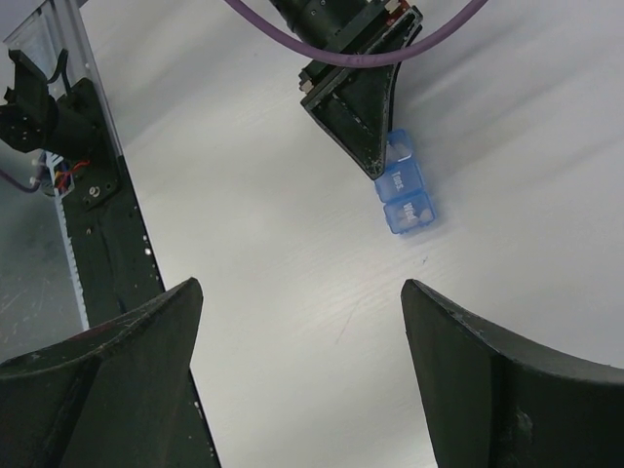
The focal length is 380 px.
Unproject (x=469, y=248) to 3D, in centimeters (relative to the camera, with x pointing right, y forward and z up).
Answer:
(13.4, 32.3, -0.9)

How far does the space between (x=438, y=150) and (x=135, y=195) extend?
0.37 metres

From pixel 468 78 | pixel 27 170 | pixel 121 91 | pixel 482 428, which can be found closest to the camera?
pixel 482 428

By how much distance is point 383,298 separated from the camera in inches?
13.51

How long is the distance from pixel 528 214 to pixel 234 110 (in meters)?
0.33

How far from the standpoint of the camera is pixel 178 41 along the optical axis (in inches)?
19.63

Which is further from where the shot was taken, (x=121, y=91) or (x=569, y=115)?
(x=121, y=91)

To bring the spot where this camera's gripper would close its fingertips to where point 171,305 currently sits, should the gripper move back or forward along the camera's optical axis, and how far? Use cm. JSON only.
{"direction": "back", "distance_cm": 3.5}

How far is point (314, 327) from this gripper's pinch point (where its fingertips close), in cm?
22.4

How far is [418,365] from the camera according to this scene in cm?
12.8

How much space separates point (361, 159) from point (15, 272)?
53.1 centimetres

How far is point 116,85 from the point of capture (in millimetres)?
532

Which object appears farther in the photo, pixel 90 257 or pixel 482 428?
pixel 90 257

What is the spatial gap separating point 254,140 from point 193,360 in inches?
9.77

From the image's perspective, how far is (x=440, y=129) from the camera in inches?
13.73

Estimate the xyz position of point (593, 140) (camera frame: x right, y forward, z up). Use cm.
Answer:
(22.4, 30.1, 7.7)

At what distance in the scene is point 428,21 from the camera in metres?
0.37

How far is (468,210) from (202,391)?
31.8 cm

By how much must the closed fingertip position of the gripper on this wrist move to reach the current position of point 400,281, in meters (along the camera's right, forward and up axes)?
(0.082, 0.191, -0.019)

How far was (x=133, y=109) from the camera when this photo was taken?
510 millimetres

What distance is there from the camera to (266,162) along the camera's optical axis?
415 mm

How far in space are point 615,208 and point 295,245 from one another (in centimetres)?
26.8

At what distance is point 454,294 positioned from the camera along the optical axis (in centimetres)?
32.1

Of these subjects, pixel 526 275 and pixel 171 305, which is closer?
pixel 171 305

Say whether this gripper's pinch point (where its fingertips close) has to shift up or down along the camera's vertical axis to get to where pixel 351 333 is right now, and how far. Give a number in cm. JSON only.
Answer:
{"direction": "down", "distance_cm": 6.8}

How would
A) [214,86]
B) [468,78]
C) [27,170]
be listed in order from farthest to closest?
[27,170] → [214,86] → [468,78]

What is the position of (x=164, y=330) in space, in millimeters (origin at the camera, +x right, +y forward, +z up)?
(-42, 109, -26)
